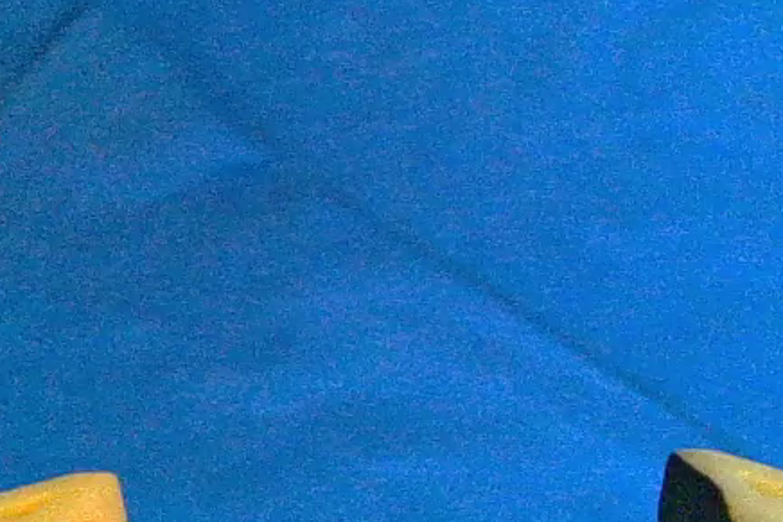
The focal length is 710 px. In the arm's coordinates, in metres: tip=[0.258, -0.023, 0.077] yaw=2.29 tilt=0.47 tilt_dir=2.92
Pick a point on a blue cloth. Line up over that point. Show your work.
Blue cloth: at (383, 171)
Going straight down, the gripper lands at: (272, 331)
Gap right in the image ≈ 0.028 m
Gap up in the image ≈ 0.035 m
Image right, in the arm's axes = (cos(yaw), sin(yaw)) = (cos(2.29), sin(2.29)) = (-0.659, 0.752)
Image up, in the arm's axes = (-sin(yaw), cos(yaw)) = (-0.752, -0.659)
Move = gap right × image right + gap up × image up = 0.028 × (-0.659, 0.752) + 0.035 × (-0.752, -0.659) = (-0.045, -0.002) m
Target = tip + move = (0.258, -0.023) + (-0.045, -0.002) = (0.213, -0.025) m
Length of the move = √((-0.045)² + (-0.002)²) = 0.045 m
Lined up to begin with (within 0.02 m)? 0.045 ≥ 0.02, so no
